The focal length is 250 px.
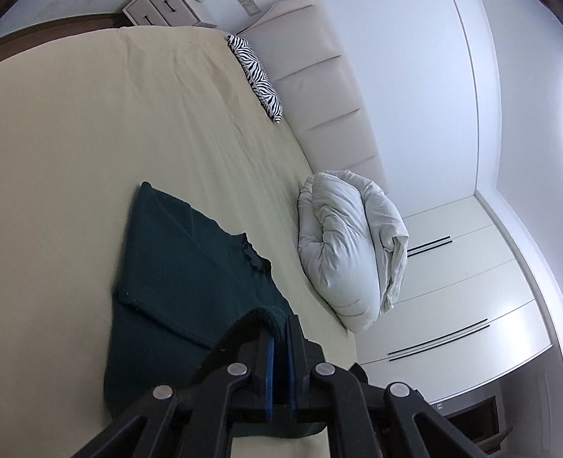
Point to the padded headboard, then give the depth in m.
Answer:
(326, 93), 1.551 m

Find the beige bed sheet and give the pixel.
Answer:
[59, 161]

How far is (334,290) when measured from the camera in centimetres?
81.0

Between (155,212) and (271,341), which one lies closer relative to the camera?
(271,341)

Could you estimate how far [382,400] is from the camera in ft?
0.20

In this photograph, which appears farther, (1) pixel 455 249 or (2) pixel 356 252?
(1) pixel 455 249

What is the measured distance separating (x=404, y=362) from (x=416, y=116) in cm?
214.2

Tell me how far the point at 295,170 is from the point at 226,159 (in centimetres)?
85.5

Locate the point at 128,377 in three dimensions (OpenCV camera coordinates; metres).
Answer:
(-0.134, 0.125, 0.152)

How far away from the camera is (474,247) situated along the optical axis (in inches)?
77.08

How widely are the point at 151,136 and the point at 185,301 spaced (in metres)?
0.24

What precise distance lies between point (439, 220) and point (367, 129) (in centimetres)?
142.7

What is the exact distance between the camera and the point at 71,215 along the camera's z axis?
0.526 feet

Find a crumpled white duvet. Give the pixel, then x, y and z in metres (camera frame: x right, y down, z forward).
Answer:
(349, 249), at (0.227, 0.064, 0.787)

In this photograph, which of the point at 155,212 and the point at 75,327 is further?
the point at 155,212

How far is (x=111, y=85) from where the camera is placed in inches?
9.52

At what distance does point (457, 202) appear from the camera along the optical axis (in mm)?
2365

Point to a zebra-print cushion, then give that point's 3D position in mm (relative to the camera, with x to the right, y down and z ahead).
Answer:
(258, 77), at (-122, -843, 1165)

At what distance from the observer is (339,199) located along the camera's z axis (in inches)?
35.76

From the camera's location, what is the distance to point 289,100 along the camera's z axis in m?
1.56

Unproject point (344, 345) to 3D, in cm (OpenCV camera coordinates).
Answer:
(30.7, 54.6, 104.3)
